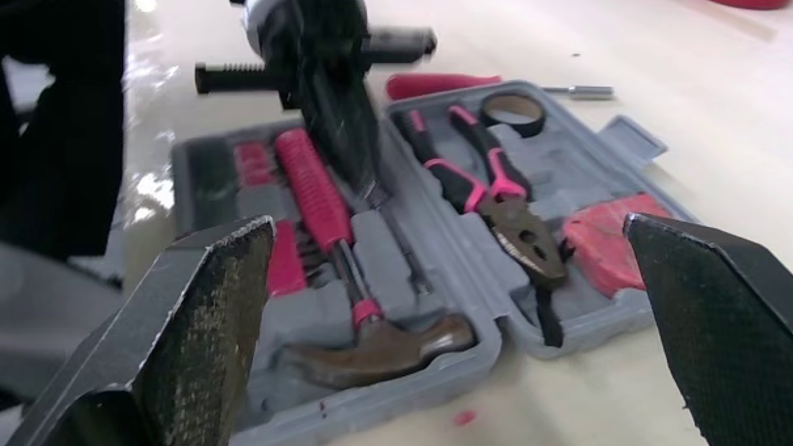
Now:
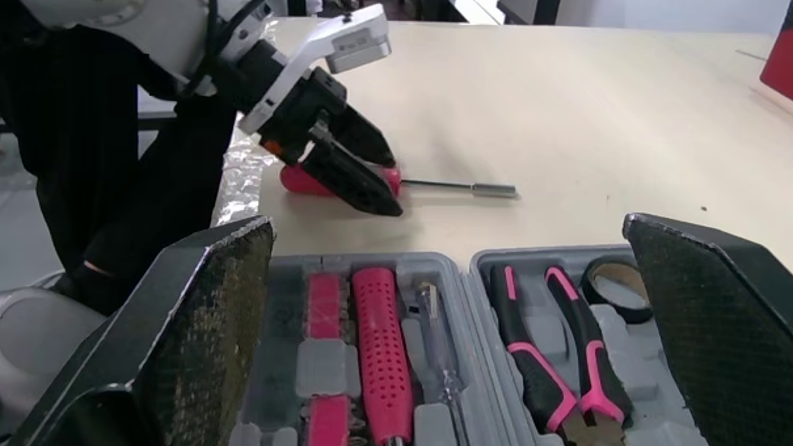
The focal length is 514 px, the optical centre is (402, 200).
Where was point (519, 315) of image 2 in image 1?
[429, 142]
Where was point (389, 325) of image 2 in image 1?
[316, 168]
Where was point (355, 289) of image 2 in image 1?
[279, 148]
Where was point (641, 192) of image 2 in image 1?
[523, 48]
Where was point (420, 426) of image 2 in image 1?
[357, 228]
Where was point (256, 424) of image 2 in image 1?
hidden
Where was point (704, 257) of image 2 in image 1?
on the gripper
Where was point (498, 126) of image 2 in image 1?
[389, 17]
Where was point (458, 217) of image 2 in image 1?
hidden
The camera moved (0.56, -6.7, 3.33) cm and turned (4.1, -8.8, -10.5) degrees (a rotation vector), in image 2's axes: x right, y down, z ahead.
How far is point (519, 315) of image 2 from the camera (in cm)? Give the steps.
In image 1: (429, 142)
Lens distortion: small
Corrected for the turn = (429, 142) rotated by (-4.1, 8.8, 10.5) degrees = (516, 191)
Shift in y = 191 - 315 = -124 px
Pixels from centre = 191 - 200 = -9 px
Depth = (focal length · move down - pixels from centre · move ahead) / shift = (514 · (-6.7) - (-9) · 3.33) / (-124) = (-3443.8 - (-29.97)) / (-124) = -3413.83 / (-124) = 27.5 cm
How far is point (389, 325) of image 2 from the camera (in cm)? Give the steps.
In image 1: (316, 168)
Lens distortion: small
Corrected for the turn = (316, 168) rotated by (-4.1, 8.8, 10.5) degrees = (399, 197)
Shift in y = 197 - 325 = -128 px
Pixels from centre = 197 - 200 = -3 px
Depth = (focal length · move down - pixels from centre · move ahead) / shift = (514 · (-6.7) - (-3) · 3.33) / (-128) = (-3443.8 - (-9.99)) / (-128) = -3433.81 / (-128) = 26.8 cm
